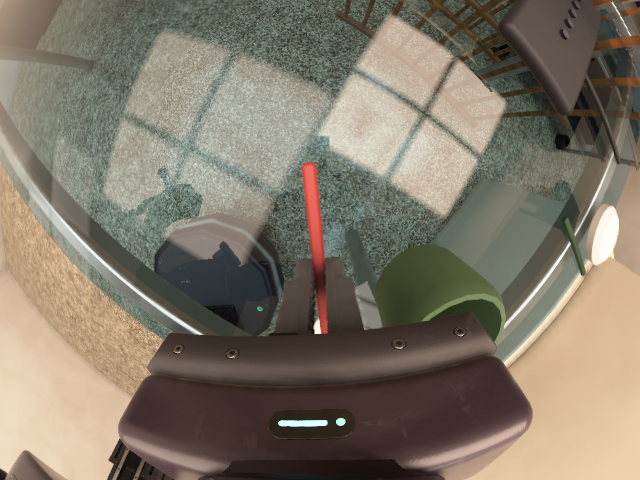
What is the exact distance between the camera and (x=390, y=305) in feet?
0.557

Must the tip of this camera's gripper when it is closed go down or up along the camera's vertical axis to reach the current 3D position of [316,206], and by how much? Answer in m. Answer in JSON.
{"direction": "up", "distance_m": 0.040}

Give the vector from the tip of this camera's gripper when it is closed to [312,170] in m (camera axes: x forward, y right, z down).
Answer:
(-0.033, -0.004, -0.058)

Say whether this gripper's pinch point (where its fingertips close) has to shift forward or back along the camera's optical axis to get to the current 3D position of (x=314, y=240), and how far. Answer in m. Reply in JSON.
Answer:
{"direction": "back", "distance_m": 0.019}

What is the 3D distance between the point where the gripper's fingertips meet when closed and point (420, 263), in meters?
0.076

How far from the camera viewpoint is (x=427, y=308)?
5.29 inches

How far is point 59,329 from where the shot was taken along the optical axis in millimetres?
1401

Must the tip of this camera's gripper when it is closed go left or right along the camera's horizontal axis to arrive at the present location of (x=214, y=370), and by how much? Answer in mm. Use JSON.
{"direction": "left", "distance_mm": 31}

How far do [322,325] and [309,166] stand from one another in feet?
0.354

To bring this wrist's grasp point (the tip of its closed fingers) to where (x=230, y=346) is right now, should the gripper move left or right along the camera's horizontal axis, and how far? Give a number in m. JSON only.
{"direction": "left", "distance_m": 0.029}

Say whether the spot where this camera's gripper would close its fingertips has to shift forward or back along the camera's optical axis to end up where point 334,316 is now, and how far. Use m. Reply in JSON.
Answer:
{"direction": "back", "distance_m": 0.061}

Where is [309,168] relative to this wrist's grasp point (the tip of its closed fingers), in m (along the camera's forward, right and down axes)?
(-0.033, -0.006, -0.059)

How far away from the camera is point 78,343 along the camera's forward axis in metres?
1.432

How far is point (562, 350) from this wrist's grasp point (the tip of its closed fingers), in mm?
625

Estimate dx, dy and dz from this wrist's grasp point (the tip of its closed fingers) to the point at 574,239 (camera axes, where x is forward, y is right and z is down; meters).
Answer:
(0.028, 0.322, -0.021)

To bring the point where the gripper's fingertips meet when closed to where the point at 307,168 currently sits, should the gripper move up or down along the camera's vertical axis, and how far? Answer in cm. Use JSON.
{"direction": "up", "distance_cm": 5.9}

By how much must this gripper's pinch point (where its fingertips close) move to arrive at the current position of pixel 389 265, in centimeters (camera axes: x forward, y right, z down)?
(4.2, 6.0, 0.1)

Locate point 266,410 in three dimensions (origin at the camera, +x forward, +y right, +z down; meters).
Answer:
(0.047, -0.013, 0.040)
